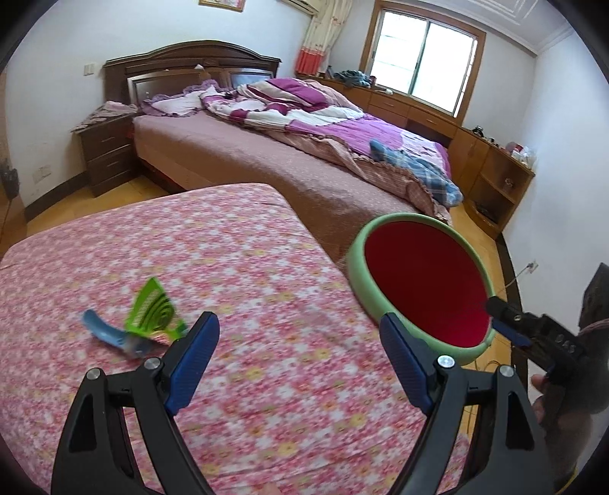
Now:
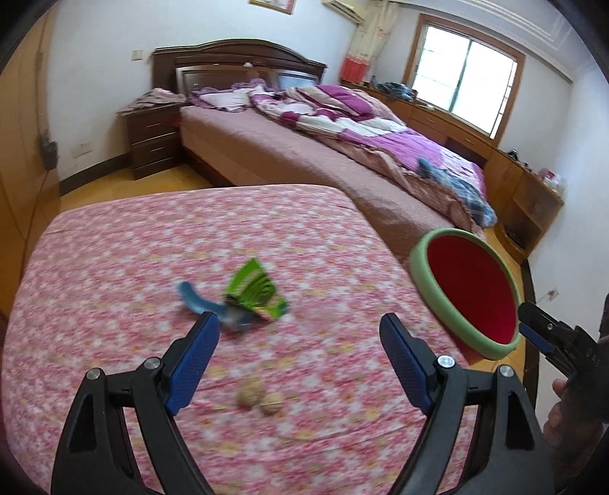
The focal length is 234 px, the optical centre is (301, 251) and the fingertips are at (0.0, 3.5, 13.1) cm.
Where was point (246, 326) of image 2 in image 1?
[142, 352]
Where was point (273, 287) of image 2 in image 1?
[172, 307]
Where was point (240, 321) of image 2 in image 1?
[136, 348]
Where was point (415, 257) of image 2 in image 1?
[352, 253]
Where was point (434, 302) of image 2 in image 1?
[372, 306]
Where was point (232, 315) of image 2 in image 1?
[129, 342]
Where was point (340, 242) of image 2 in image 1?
[259, 246]
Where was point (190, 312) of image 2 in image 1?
[99, 339]
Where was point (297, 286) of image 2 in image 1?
[201, 304]
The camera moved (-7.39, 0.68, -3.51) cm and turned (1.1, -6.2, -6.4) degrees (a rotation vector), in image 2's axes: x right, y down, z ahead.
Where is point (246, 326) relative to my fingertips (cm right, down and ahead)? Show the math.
Same point in image 1: (142, 352)
Lens distortion: too large to triangulate
Estimated depth ≈ 19.7 cm
Right of the camera ≈ -4.9 cm
Down from the camera ≈ 6.6 cm
Offset = (right, down, depth) − fingertips = (-4.9, 6.6, 19.7) − (0.0, 3.5, 13.1) = (-4.9, 3.1, 6.6) cm
Between the fingers? no
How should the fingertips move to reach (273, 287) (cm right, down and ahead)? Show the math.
Same point in image 1: (172, 307)
Lens distortion: too large to triangulate
Estimated depth ≈ 23.1 cm
Right of the camera = (x − centre x) × depth ÷ focal length = (273 − 301) × 23.1 ÷ 234 = -2.8 cm
Down from the camera = (y − centre y) × depth ÷ focal length = (287 − 251) × 23.1 ÷ 234 = 3.6 cm
Offset = (right, down, depth) − fingertips = (-2.8, 3.6, 23.1) − (0.0, 3.5, 13.1) = (-2.8, 0.1, 10.0) cm
Between the fingers? no
